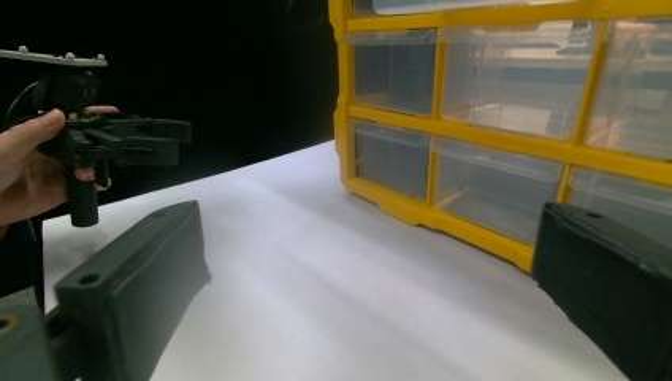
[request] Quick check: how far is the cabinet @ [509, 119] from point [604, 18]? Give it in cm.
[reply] 9.0
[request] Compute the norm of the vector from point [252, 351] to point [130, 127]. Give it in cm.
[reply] 26.0
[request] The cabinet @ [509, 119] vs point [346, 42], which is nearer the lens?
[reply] cabinet @ [509, 119]
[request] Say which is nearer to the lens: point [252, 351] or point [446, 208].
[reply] point [252, 351]
